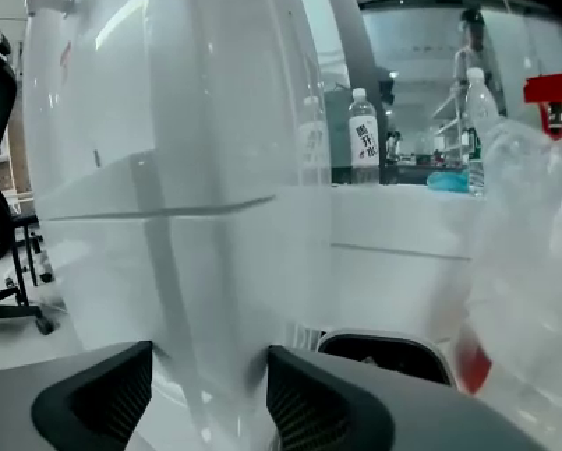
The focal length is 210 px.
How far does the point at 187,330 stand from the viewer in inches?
2.74

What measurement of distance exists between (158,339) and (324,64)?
870 millimetres

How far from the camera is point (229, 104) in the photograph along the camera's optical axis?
2.42 inches

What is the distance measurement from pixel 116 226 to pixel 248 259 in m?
0.060

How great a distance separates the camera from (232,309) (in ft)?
0.216

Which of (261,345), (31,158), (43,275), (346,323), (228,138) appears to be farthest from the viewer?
(43,275)

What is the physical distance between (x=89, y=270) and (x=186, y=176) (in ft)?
0.306

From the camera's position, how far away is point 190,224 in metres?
0.061

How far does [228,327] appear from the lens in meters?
0.067

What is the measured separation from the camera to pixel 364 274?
39.0 centimetres

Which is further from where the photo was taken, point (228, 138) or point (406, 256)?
point (406, 256)

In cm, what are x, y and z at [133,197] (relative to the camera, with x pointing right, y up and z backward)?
(-5.3, 1.2, -6.4)

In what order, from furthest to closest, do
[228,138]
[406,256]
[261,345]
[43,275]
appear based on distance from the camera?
[43,275], [406,256], [261,345], [228,138]

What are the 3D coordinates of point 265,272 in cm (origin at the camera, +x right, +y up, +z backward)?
(-0.6, -2.0, -8.9)

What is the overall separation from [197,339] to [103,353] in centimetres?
3.8

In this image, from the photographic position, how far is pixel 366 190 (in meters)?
0.371

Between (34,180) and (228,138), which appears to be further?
(34,180)

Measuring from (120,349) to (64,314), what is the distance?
0.886 meters

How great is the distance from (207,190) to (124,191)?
38 mm

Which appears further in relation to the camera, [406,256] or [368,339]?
[406,256]

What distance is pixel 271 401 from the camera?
0.254 feet

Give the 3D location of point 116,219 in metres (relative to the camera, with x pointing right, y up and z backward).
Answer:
(-0.068, 0.004, -0.071)

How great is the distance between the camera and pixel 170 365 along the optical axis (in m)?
0.078
